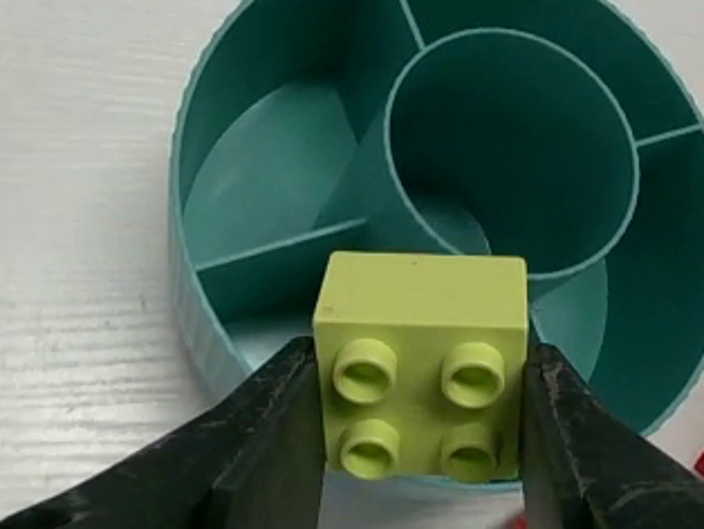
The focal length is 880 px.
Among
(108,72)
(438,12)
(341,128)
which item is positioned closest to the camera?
(438,12)

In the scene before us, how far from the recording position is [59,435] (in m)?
0.27

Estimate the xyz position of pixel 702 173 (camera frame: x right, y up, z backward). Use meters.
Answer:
(0.099, 0.026, -0.240)

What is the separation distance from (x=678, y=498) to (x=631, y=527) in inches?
0.44

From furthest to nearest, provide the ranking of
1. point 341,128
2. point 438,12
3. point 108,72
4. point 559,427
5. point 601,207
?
point 108,72 > point 341,128 > point 438,12 > point 601,207 > point 559,427

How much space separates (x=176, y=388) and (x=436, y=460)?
0.16 m

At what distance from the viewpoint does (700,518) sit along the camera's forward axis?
0.237ft

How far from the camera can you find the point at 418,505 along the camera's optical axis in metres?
0.29

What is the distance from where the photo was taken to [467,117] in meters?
0.24

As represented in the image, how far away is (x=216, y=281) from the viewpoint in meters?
0.21

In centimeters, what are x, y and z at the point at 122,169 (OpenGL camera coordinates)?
(-7.5, 3.1, -30.1)

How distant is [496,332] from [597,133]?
0.329 ft

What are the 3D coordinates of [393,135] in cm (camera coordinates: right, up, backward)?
(1.2, 3.5, -24.2)

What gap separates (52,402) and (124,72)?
11.3 cm

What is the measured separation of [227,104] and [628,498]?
0.664 feet

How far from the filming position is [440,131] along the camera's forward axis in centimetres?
24.9

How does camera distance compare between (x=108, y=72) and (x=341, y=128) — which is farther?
(x=108, y=72)

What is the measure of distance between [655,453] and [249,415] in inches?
1.89

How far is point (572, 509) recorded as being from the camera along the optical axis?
0.08 metres

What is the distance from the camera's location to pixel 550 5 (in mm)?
250

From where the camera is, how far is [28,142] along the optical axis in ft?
0.98

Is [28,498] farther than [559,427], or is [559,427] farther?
[28,498]

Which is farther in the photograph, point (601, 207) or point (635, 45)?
point (635, 45)
